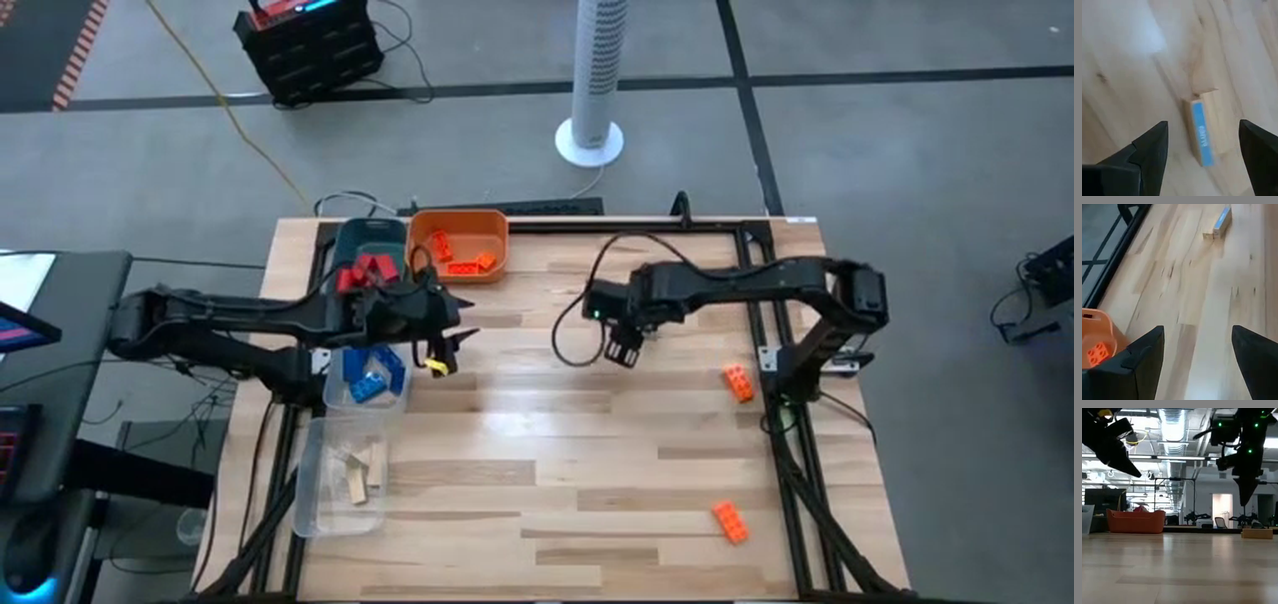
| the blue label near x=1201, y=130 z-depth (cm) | 18.5 |
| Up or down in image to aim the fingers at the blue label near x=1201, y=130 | down |
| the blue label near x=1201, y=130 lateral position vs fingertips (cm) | 0.7 right |
